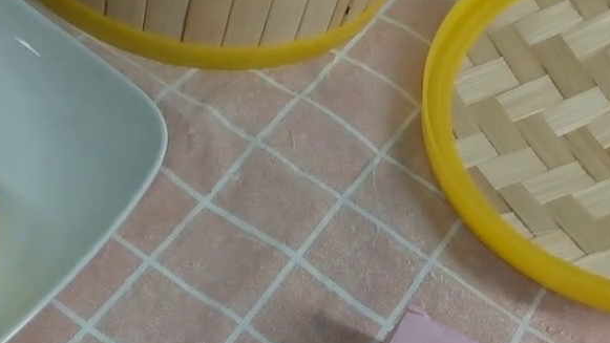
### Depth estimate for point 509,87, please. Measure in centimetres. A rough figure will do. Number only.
49

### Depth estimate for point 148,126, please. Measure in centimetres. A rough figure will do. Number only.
41

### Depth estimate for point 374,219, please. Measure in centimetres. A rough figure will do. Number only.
44

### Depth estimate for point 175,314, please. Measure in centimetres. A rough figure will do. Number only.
39

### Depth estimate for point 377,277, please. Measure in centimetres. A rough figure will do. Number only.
42

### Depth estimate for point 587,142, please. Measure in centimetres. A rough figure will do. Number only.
48

